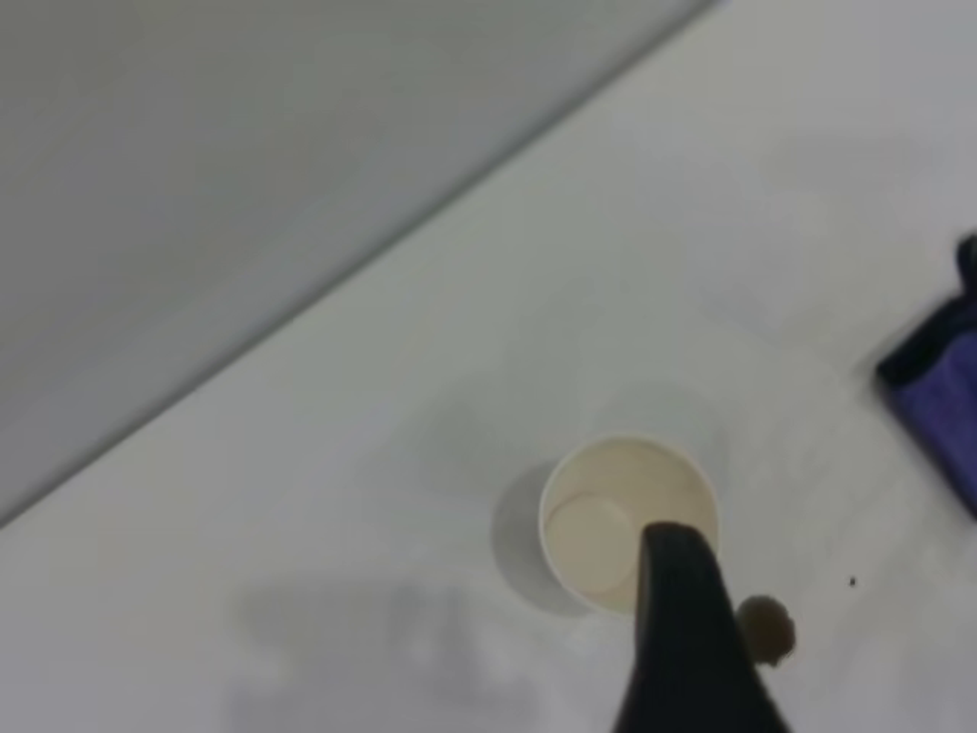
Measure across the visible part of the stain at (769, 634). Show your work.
Actual span ≈ 3.9 cm
Opposite edges: (751, 597), (781, 658)
Span in pixels = √((781 - 751)² + (658 - 597)²) = 68 px
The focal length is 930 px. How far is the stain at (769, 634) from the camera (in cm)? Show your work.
Depth = focal length × actual span / span in pixels = 930 × 3.9 / 68 = 53.3 cm
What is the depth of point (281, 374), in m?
0.585
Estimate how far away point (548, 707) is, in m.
0.543
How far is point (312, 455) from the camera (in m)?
0.572
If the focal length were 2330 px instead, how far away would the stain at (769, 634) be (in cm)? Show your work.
Depth = focal length × actual span / span in pixels = 2330 × 3.9 / 68 = 133.6 cm
